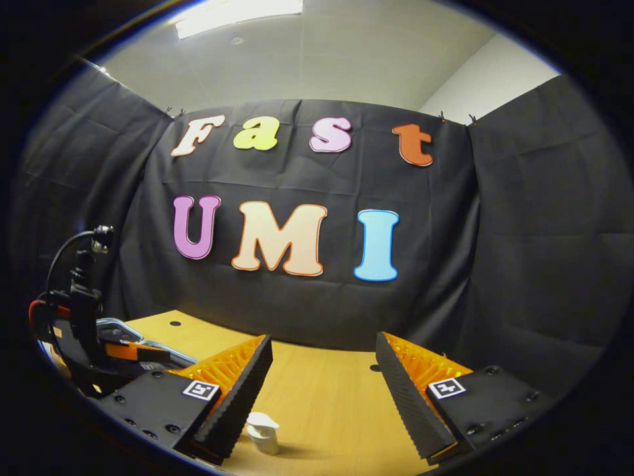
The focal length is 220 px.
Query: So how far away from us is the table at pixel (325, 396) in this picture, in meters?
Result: 0.455 meters
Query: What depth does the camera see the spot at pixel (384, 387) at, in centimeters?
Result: 50.7 centimeters
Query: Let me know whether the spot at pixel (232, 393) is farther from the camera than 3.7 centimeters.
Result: Yes
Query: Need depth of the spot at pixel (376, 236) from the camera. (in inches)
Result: 32.9 inches
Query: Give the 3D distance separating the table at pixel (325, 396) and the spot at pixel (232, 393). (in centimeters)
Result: 59.5 centimeters
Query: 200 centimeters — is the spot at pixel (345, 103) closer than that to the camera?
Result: Yes
